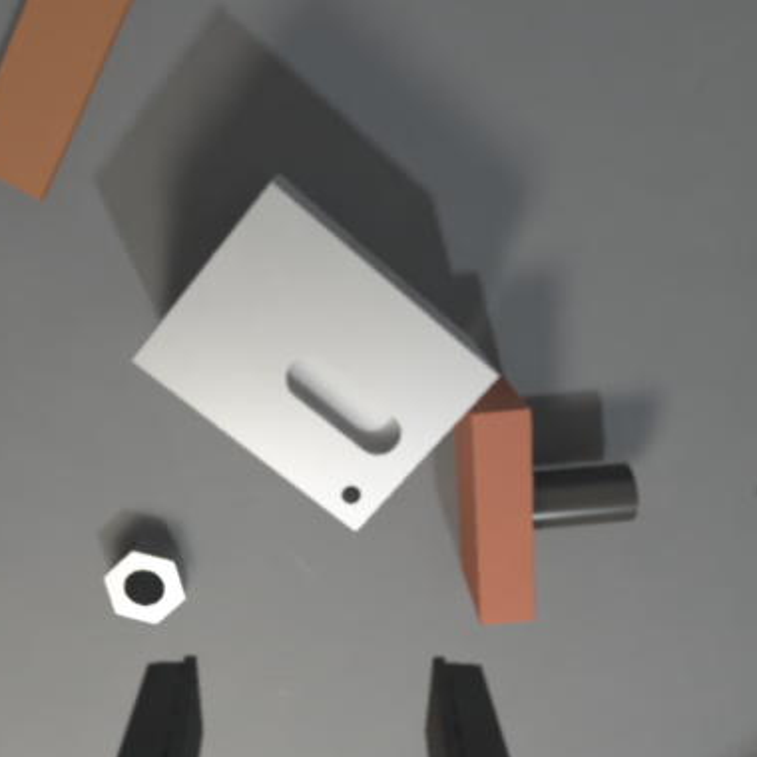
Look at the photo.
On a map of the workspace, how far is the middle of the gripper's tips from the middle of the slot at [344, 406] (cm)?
1.9 cm

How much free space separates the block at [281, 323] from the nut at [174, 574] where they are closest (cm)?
8.0 cm

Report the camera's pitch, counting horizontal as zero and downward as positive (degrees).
74°

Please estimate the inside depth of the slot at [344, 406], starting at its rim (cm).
0.8 cm

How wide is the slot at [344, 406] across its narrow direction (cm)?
1.7 cm

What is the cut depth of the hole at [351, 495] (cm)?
1.5 cm

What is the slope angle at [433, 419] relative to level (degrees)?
0°

